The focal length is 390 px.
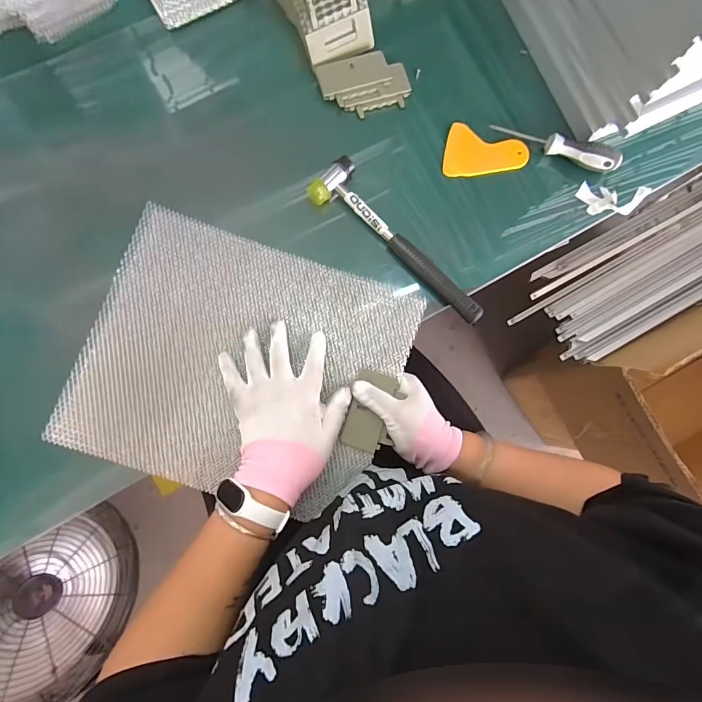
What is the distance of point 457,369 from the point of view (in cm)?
122.3

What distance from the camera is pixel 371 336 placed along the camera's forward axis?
0.443 m

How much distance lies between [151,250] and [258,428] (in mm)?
234

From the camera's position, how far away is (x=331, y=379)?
1.424 ft

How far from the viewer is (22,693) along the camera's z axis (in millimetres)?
744

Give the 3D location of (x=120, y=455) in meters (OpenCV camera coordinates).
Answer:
(-0.244, 0.111, 0.412)

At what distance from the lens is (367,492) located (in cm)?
32.7

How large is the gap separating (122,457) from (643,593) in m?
0.448

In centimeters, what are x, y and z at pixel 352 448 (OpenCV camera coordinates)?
(0.2, 10.8, 43.0)

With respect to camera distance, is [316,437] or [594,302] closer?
[316,437]

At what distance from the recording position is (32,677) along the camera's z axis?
76.0cm

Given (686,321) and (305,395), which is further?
(686,321)

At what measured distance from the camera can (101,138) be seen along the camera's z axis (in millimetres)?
580

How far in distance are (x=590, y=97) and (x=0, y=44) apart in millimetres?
708

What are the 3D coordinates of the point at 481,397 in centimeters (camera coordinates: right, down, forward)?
(40.9, 14.6, 122.0)

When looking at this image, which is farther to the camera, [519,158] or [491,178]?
[491,178]

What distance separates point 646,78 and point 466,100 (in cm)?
31.9

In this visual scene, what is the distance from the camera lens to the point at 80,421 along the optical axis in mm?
399

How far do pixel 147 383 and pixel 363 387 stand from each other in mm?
243

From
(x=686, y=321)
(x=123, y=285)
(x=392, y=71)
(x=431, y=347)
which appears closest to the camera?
(x=123, y=285)

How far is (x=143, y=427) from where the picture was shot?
1.407 ft

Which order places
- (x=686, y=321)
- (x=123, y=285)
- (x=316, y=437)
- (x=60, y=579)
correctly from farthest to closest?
(x=60, y=579), (x=686, y=321), (x=123, y=285), (x=316, y=437)

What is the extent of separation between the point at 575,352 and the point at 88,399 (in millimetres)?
671
